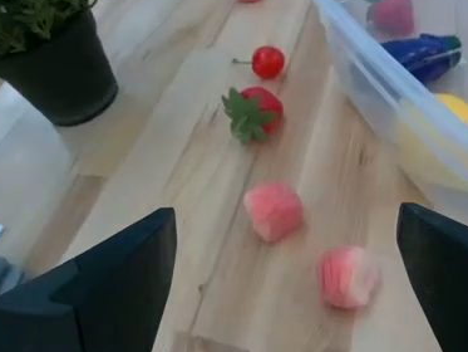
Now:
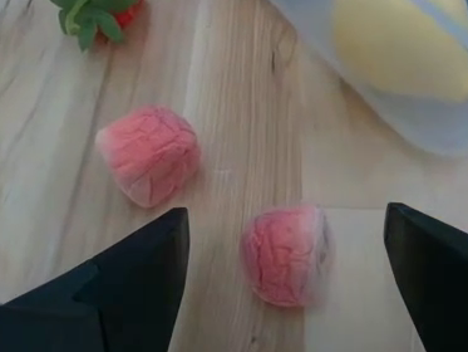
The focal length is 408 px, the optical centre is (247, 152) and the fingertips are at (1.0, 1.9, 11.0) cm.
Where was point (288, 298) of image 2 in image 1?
[340, 301]
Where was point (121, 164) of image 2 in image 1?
[255, 213]
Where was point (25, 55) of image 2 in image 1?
[211, 145]
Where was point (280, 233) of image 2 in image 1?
[337, 260]
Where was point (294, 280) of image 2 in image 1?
[343, 290]
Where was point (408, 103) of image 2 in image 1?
[443, 190]
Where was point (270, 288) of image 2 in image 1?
[329, 294]
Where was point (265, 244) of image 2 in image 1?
[328, 266]
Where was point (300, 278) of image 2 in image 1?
[346, 287]
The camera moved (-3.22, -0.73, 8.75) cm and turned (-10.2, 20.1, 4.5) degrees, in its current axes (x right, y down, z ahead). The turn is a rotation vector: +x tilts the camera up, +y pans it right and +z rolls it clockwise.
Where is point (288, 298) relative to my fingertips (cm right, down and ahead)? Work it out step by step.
In image 1: (340, 301)
Lens distortion: small
With the camera's turn undone = (340, 301) rotated by (10.2, -20.1, -4.5) degrees = (202, 219)
Disparity in x = 202 - 288 = -86 px
Pixels from centre = 202 - 247 = -45 px
Depth = (focal length * move right - pixels from centre * move ahead) / disparity = (408 * (-3.22) - (-45) * 8.75) / (-86) = (-1313.76 - (-393.75)) / (-86) = -920.01 / (-86) = 10.7 cm
Right of the camera = (x - centre x) * depth / focal length = (288 - 247) * 10.7 / 408 = 1.1 cm
Down from the camera = (y - centre y) * depth / focal length = (298 - 152) * 10.7 / 408 = 3.8 cm
From the fingertips = (right, down, depth) - fingertips = (1.1, 3.8, 10.7) - (1.0, 1.9, 11.0) = (0.1, 1.9, -0.3) cm
Is that point where the fingertips would close? maybe
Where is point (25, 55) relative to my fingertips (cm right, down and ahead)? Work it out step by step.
In image 1: (211, 145)
Lens distortion: small, but there's too little parallax to triangulate reliably
Depth: about 16.7 cm
Right of the camera = (x - centre x) * depth / focal length = (25 - 247) * 16.7 / 408 = -9.1 cm
Down from the camera = (y - centre y) * depth / focal length = (55 - 152) * 16.7 / 408 = -4.0 cm
From the fingertips = (right, down, depth) - fingertips = (-9.1, -4.0, 16.7) - (1.0, 1.9, 11.0) = (-10.1, -5.9, 5.7) cm
Is that point where the fingertips would close? no
